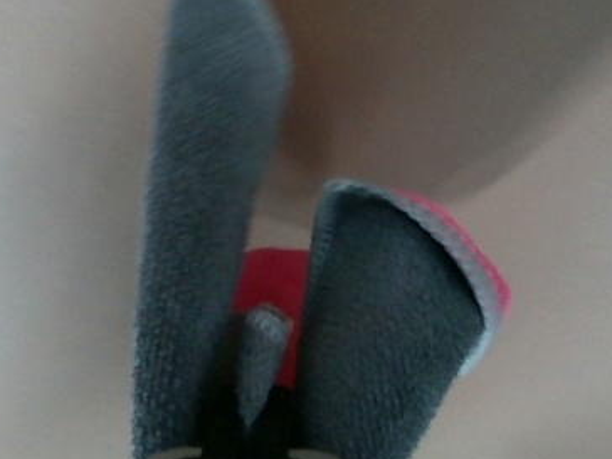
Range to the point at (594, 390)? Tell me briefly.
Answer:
Approximately 40.7 cm.
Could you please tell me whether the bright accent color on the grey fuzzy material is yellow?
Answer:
No, it's pinkish red.
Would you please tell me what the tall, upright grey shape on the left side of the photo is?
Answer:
It looks like a strip or flap of fuzzy, textured grey material, though I can't tell exactly what it belongs to.
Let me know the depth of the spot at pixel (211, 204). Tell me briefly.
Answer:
It's 16.9 cm away.
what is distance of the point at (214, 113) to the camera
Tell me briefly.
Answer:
18.4 cm from the camera.
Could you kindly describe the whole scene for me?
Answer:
This is a dim, blurry close-up of blue-grey, fabric-like pieces with pinkish-red parts, rising from the bottom of the view. Behind them is a plain beige surface with a soft shadow toward the upper right. The lower middle is quite dark, so details there are hard to make out.
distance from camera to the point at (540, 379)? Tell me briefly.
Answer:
The camera is 40.3 cm from the point at (540, 379).
